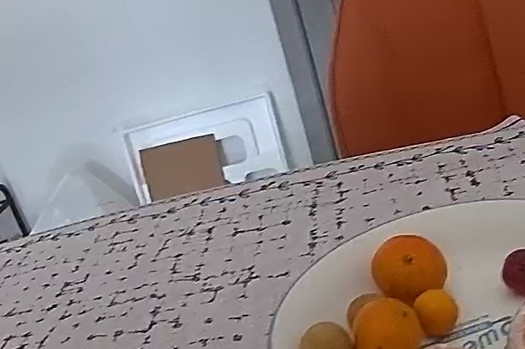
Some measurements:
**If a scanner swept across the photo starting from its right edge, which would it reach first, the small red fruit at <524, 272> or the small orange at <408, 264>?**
the small red fruit

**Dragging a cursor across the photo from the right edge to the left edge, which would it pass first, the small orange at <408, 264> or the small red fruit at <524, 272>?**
the small red fruit

